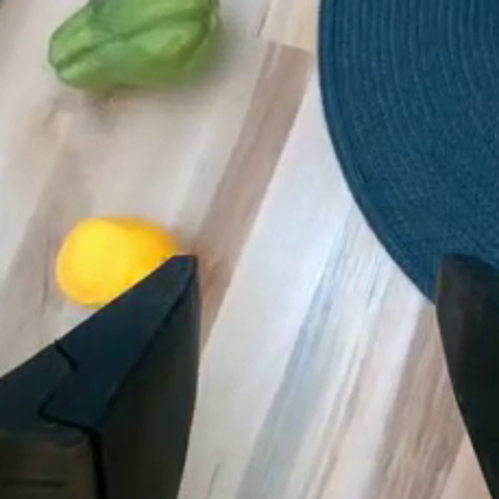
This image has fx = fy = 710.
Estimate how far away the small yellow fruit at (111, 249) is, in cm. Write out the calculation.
Actual size ≈ 5.9 cm
Edges: (57, 286), (153, 222)
Apparent size = √((153 − 57)² + (286 − 222)²) = 115 px
Depth = focal length × actual size / apparent size = 710 × 5.9 / 115 = 36.4 cm
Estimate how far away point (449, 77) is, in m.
0.356
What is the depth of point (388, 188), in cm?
35.3
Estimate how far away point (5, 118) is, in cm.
44.1
